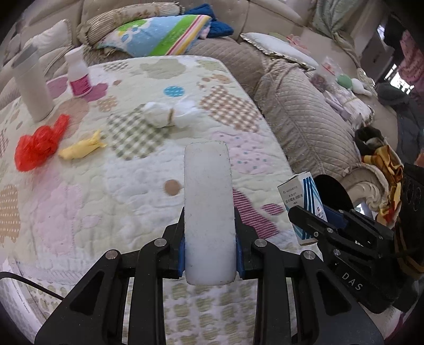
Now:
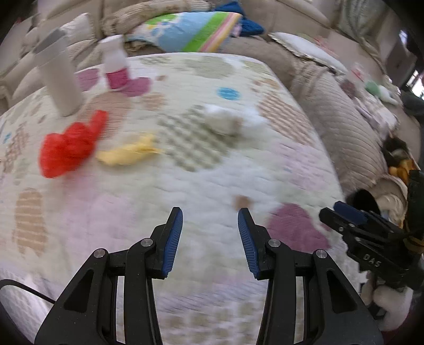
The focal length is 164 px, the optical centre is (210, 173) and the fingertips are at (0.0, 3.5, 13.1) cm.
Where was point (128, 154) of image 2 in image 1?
[80, 149]
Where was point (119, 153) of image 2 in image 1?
[73, 149]
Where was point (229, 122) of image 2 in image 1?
[163, 115]
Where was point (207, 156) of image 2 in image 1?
[144, 147]
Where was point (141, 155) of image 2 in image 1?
[90, 149]
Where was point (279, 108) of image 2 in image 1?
[224, 100]
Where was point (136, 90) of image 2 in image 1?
[95, 95]
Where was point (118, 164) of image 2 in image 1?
[72, 157]
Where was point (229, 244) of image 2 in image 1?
[156, 223]
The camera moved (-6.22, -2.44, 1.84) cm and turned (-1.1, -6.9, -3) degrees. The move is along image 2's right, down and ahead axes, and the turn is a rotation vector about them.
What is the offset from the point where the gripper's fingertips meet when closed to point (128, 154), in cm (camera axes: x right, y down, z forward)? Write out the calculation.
Match in image 1: (80, 149)
Lens distortion: too large to triangulate
Depth ≈ 17.5 cm
Right of the camera ≈ -9.6 cm
Down from the camera ≈ -2.2 cm
From the fingertips = (right, down, depth) - fingertips = (-9.6, -2.2, 17.5) - (0.0, 3.5, 13.1) = (-9.6, -5.7, 4.4) cm
Between the fingers? no
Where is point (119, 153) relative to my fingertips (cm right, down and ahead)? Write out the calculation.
Match in image 1: (73, 149)
Lens distortion: too large to triangulate
Depth ≈ 17.2 cm
Right of the camera ≈ -10.7 cm
Down from the camera ≈ -2.3 cm
From the fingertips = (right, down, depth) - fingertips = (-10.7, -2.3, 17.2) - (0.0, 3.5, 13.1) = (-10.7, -5.8, 4.1) cm
Between the fingers? no
